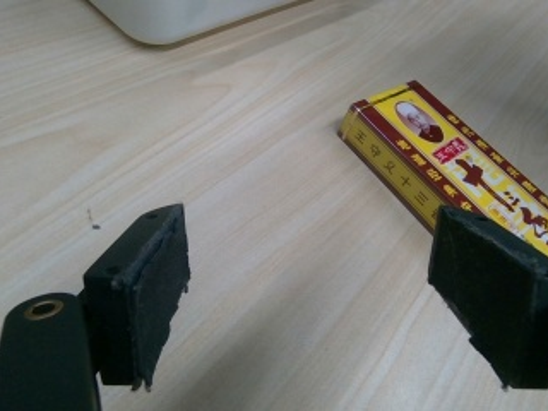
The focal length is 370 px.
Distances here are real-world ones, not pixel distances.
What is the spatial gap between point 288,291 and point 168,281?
82 mm

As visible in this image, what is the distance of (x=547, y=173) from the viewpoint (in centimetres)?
24.4

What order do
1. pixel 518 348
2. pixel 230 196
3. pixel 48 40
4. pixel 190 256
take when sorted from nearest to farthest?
pixel 518 348 → pixel 190 256 → pixel 230 196 → pixel 48 40

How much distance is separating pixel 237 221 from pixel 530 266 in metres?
0.12

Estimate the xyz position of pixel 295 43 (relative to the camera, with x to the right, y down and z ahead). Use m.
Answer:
(0.015, -0.113, 0.259)

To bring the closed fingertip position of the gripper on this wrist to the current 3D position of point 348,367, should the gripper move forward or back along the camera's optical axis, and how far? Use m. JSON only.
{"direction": "forward", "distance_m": 0.033}

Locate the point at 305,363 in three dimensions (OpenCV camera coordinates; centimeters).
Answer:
(1.2, 6.1, 14.4)

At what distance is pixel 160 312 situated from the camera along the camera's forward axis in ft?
0.26

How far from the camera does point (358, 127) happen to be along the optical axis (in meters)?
0.20

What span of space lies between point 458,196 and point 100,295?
164mm

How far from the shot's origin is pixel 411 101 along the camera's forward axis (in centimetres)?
21.1

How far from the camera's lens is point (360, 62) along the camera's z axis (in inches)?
10.43

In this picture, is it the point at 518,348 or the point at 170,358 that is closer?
the point at 518,348

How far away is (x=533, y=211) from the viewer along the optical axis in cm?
18.2

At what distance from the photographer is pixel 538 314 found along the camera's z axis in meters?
0.07

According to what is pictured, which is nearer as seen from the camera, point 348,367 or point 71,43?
point 348,367

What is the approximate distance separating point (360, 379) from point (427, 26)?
29.9cm

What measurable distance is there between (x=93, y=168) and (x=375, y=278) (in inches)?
5.46

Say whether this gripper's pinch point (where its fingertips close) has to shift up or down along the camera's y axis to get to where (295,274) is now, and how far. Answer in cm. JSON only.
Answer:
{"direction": "down", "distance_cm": 2.3}

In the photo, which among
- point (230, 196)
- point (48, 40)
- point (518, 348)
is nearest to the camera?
point (518, 348)

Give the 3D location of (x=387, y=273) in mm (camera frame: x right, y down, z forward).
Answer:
(54, 32, 174)

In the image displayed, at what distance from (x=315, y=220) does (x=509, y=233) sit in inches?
4.12

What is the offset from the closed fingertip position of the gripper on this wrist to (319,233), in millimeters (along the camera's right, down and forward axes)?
(11, 6, 64)

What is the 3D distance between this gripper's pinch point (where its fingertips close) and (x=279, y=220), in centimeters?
6.4

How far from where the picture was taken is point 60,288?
0.454 feet

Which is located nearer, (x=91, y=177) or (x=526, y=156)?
(x=91, y=177)

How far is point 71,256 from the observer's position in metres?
0.15
